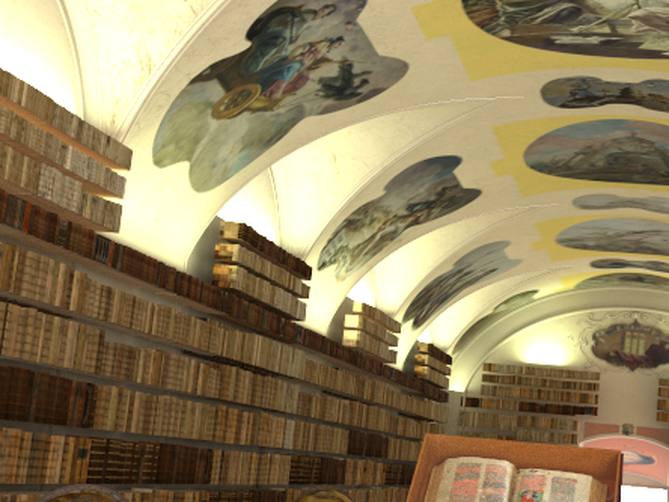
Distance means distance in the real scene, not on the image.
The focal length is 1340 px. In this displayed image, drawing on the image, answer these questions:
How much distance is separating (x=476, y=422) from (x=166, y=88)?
975 inches

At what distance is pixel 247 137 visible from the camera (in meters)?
17.5

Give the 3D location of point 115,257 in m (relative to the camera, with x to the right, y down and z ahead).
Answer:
(-2.31, 0.06, 14.49)

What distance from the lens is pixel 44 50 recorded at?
14049 millimetres

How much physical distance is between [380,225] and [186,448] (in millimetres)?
8350

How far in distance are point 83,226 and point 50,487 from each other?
111 inches

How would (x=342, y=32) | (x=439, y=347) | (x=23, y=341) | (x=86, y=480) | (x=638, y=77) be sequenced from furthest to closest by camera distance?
1. (x=439, y=347)
2. (x=638, y=77)
3. (x=342, y=32)
4. (x=86, y=480)
5. (x=23, y=341)

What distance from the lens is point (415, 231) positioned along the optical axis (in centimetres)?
2595

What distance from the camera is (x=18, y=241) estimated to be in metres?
13.8

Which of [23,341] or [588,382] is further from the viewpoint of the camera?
[588,382]

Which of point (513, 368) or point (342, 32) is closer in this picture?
point (342, 32)

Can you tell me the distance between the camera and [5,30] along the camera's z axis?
522 inches

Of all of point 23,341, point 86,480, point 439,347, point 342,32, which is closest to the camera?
point 23,341

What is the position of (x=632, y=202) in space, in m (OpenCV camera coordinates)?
(6.15, -1.00, 27.19)

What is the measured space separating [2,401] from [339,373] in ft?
41.5

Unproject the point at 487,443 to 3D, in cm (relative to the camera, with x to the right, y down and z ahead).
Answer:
(96, 122, 837)

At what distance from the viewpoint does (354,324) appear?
26035 mm

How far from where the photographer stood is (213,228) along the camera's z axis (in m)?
19.4

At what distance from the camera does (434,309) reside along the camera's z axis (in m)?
32.9

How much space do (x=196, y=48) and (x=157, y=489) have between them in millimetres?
5432

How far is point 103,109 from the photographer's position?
1499 cm

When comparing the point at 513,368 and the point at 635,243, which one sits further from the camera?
the point at 513,368

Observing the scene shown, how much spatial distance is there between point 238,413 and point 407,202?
257 inches
